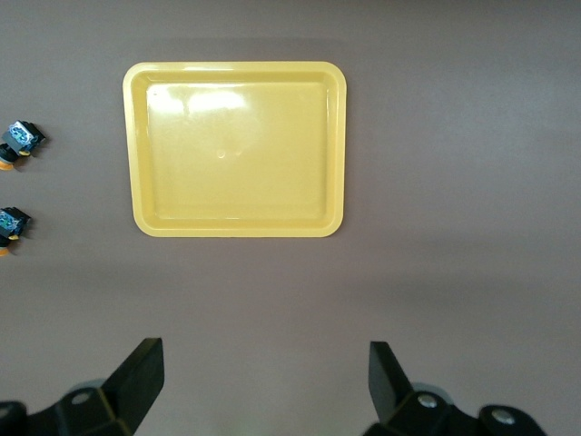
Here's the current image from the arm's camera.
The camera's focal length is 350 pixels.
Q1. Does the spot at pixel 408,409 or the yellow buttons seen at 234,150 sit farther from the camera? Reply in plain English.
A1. As for the spot at pixel 408,409 and the yellow buttons seen at 234,150, the farther away is the yellow buttons seen at 234,150.

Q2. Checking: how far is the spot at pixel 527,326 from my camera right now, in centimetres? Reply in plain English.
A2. Along the camera's viewing axis, the spot at pixel 527,326 is 61.9 cm out.

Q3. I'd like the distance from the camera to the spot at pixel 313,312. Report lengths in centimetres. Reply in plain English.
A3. The spot at pixel 313,312 lies at roughly 61.8 cm from the camera.

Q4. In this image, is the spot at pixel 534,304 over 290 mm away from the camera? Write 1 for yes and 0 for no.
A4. 1

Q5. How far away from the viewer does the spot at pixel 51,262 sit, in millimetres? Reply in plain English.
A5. The estimated depth of the spot at pixel 51,262 from the camera is 606 mm.

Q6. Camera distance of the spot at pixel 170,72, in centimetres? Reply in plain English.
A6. Along the camera's viewing axis, the spot at pixel 170,72 is 52.7 cm out.

